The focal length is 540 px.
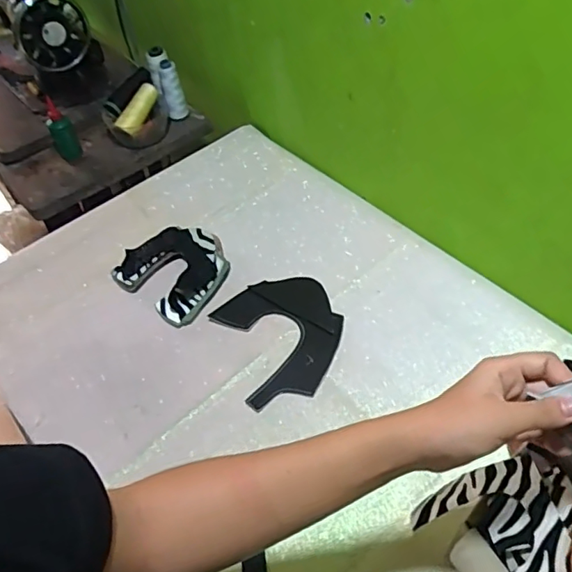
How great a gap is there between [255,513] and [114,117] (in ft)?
2.819

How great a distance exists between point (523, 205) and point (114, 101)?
764 mm

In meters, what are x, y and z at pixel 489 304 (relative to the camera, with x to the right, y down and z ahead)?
(0.275, 0.025, 0.724)

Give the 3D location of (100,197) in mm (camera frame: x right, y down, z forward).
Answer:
(-341, -163, 986)

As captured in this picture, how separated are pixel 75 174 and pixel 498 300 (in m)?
0.760

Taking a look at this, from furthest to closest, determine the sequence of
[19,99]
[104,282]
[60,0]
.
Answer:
[19,99], [60,0], [104,282]

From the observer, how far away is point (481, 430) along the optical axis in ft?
1.130

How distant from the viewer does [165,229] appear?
33.42 inches

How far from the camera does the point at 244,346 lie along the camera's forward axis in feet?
2.386

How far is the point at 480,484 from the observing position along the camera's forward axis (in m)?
0.483

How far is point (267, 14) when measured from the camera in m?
1.098

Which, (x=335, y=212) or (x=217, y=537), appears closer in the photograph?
(x=217, y=537)

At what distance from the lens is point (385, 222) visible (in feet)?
2.817

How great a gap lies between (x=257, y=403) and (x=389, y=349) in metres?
0.186

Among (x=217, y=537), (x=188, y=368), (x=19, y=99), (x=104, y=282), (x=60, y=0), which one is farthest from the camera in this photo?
(x=19, y=99)

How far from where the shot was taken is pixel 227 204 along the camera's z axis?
0.913m

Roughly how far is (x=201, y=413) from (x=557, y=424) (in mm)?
431

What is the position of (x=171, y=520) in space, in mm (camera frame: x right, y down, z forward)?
(-75, 154, 351)

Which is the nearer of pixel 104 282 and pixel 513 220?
pixel 513 220

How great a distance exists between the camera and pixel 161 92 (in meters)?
1.050

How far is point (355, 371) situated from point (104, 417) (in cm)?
32.5

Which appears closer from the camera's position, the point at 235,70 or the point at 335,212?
the point at 335,212

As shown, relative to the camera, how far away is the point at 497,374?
0.360 metres
